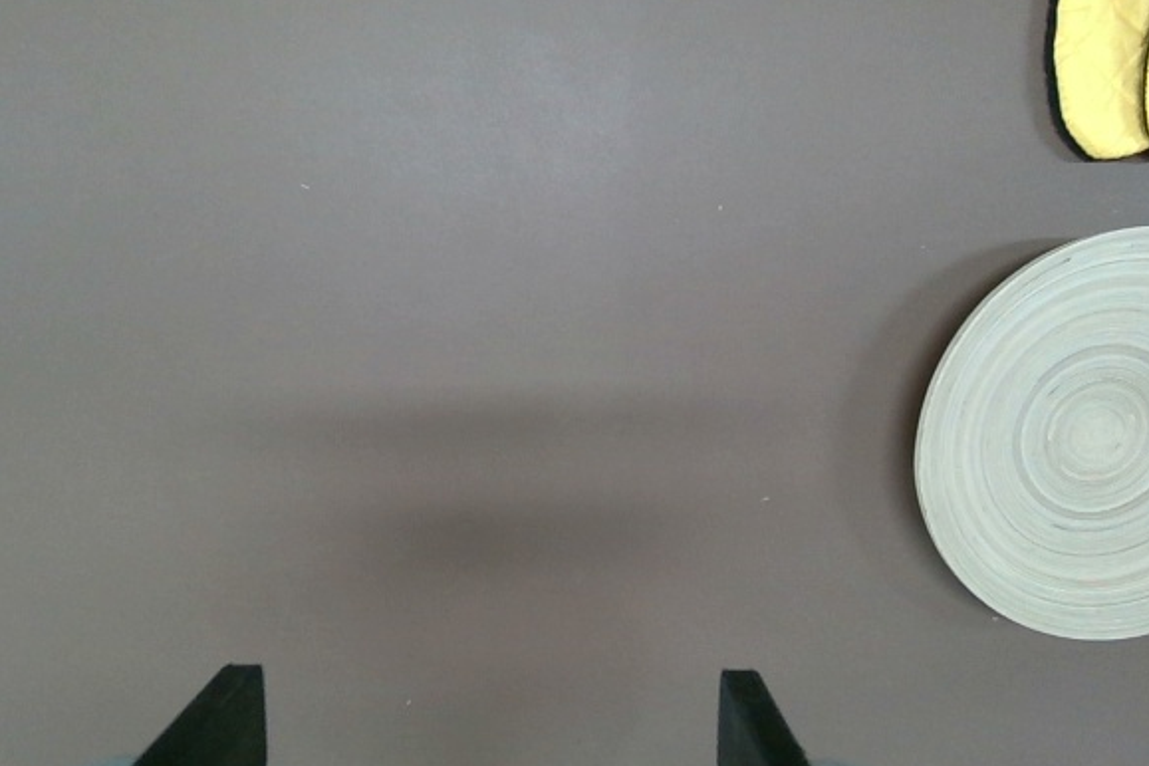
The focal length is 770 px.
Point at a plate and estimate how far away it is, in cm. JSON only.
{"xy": [1046, 413], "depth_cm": 53.6}
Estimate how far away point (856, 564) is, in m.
0.577
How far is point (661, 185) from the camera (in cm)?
52.1
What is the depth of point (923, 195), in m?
0.527
